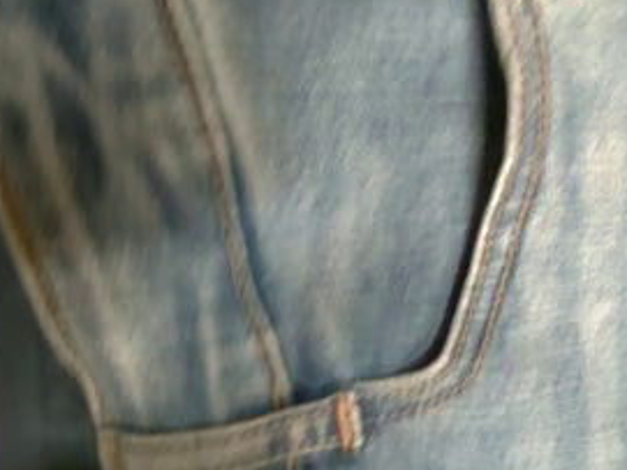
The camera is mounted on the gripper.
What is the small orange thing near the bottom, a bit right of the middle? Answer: A short patch of orange stitching
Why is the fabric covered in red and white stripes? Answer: The fabric isn't striped red and white; it's faded blue denim.
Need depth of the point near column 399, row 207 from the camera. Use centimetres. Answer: The point near column 399, row 207 sits about 15.4 cm away.
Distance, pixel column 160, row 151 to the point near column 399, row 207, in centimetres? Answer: About 4.7 cm apart.
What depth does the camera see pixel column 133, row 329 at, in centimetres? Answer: The camera is 15.3 cm from pixel column 133, row 329.
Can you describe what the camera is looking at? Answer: It is a close, slightly blurry view of faded blue denim, with a curved pocket-like opening on the right. Seams with brown and tan stitching run across the fabric, and the left side is darker than the right.
